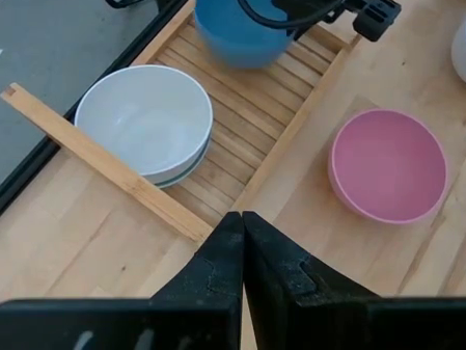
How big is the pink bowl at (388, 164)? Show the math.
Physical span ~ 14.5 cm
Edge pixels: (373, 219), (403, 114)
Apparent span = sqrt((403 - 373)**2 + (219 - 114)**2) = 109 px
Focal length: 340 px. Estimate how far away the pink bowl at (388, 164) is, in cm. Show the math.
Distance from the camera = focal length * physical span / apparent span = 340 * 14.5 / 109 = 45.2 cm
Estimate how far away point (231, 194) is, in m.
0.463
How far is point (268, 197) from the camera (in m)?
0.472
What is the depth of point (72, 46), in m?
1.448
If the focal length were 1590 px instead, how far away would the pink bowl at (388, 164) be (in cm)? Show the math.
Distance from the camera = focal length * physical span / apparent span = 1590 * 14.5 / 109 = 211.5 cm
